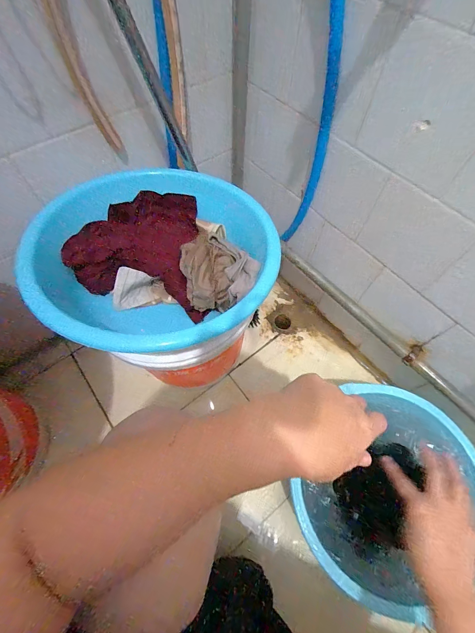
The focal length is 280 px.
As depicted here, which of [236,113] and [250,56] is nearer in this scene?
[250,56]

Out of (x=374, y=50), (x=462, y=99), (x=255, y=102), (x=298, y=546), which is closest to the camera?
(x=462, y=99)

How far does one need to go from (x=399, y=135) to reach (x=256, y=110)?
0.913 ft

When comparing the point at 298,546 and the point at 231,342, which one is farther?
the point at 298,546

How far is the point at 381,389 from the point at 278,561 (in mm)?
410

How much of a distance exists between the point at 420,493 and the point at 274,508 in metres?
0.355

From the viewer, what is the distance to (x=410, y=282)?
1.657ft

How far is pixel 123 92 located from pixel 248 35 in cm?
22.1

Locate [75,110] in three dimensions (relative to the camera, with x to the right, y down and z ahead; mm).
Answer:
(-274, -349, 477)

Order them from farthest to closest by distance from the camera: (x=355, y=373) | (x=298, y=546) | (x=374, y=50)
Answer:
1. (x=355, y=373)
2. (x=298, y=546)
3. (x=374, y=50)

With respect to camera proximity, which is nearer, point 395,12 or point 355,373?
point 395,12

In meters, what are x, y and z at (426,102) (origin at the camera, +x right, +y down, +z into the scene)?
(0.226, -0.258, 0.338)

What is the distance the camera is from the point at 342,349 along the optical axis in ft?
2.518

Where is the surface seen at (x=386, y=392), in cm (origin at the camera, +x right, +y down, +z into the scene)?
(30.8, 15.8, 58.2)

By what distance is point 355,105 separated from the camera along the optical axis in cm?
40.0

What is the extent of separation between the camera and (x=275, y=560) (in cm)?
57.5

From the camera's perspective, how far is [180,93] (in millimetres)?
468

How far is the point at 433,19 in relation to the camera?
0.963 ft

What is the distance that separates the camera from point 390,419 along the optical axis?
57.8 cm

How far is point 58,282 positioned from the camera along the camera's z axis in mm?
379

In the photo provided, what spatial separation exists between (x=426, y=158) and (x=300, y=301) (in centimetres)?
48.2

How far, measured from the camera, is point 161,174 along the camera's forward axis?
0.495 metres

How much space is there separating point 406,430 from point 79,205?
0.727 metres
